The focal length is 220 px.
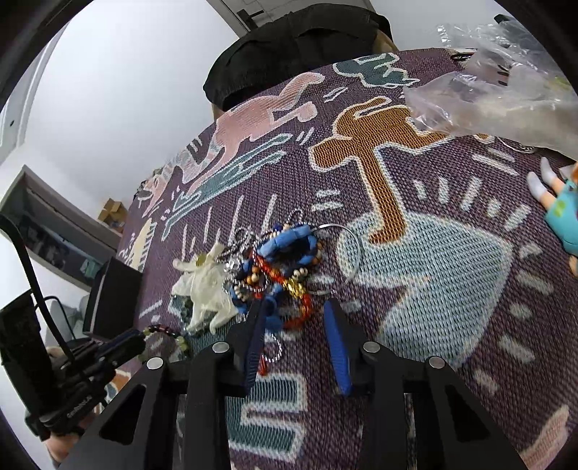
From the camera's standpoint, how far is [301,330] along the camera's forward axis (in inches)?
5.06

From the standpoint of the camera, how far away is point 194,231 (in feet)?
0.82

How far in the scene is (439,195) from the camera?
0.396ft

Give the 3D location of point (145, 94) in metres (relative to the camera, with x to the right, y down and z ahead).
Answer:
(-1.100, -1.148, 1.081)

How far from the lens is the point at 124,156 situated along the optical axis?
4.805 ft

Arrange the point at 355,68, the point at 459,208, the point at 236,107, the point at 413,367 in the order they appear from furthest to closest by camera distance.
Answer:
the point at 236,107
the point at 355,68
the point at 459,208
the point at 413,367

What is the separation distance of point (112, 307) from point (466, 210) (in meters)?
0.38

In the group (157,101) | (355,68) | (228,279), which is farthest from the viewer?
(157,101)

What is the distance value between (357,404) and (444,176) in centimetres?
15.5

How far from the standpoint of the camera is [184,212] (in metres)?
0.29

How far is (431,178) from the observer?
12.9 centimetres

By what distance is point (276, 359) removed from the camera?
0.414 ft

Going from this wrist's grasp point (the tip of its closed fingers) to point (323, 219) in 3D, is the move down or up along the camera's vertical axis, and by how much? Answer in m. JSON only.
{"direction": "up", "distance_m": 0.058}

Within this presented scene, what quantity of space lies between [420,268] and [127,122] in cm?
207.7

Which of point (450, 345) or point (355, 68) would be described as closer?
point (450, 345)

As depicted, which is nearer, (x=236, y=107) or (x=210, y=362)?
(x=210, y=362)

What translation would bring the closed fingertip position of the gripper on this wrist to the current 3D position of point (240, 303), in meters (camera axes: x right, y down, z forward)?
(-0.037, 0.001, 0.018)

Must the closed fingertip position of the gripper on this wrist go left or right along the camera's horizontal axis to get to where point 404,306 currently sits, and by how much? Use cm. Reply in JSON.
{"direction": "right", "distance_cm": 5.8}

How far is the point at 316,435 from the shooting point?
0.295 feet

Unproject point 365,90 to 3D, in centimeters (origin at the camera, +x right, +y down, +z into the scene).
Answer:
(9.4, -20.2, 22.1)

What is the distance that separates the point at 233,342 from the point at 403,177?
5.85 inches

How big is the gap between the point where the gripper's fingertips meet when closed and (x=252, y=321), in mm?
40

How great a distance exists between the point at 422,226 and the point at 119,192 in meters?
2.62

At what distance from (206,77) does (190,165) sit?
1.31 m

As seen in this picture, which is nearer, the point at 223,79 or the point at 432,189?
the point at 432,189

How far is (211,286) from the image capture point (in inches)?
6.37

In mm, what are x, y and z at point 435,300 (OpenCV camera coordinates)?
(75, 27, 98)
